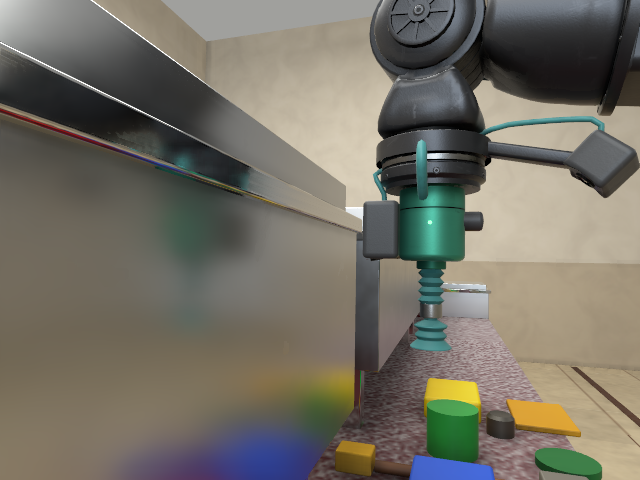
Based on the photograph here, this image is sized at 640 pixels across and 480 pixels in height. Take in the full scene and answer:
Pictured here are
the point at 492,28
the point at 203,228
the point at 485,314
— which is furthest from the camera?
the point at 485,314

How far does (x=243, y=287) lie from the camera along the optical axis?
8.42 inches

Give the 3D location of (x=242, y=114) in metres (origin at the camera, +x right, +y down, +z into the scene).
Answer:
(-0.042, -0.068, 0.234)

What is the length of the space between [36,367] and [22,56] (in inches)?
2.93

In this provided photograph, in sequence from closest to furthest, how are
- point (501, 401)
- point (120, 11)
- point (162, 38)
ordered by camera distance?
point (501, 401) → point (120, 11) → point (162, 38)

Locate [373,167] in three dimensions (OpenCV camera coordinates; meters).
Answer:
(0.637, -0.863, 5.109)

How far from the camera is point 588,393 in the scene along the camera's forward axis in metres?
3.436

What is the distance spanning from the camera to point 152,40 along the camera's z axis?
483.0cm

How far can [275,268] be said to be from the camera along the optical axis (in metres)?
0.252

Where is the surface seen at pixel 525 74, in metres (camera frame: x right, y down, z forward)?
(0.111, -0.089, 0.232)

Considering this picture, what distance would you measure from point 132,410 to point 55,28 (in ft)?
0.388

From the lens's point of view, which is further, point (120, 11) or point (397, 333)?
point (120, 11)

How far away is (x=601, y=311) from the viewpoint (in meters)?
4.333

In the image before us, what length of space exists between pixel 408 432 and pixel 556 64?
575mm

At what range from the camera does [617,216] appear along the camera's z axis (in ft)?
14.252

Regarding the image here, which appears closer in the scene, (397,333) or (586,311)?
(397,333)

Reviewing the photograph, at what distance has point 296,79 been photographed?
5463 millimetres

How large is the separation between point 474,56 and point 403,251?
0.398ft

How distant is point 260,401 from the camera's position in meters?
0.233

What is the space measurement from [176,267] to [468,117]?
0.173m

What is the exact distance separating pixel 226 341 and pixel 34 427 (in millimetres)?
95

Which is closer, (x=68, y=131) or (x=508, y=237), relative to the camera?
(x=68, y=131)

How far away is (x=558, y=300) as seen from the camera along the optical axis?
4.451 metres
